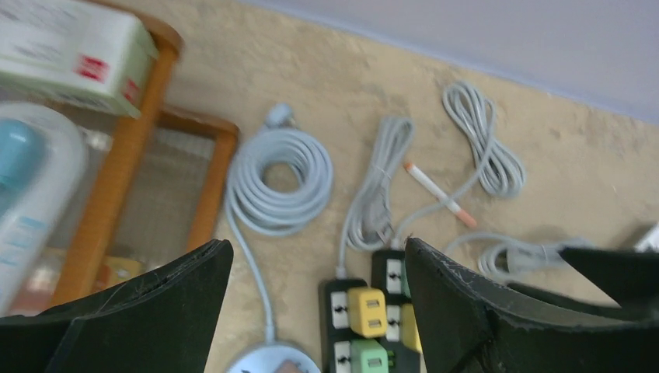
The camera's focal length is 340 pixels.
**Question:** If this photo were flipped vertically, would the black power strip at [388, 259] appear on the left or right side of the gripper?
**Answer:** right

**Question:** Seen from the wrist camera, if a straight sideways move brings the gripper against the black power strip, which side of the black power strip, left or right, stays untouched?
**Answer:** right

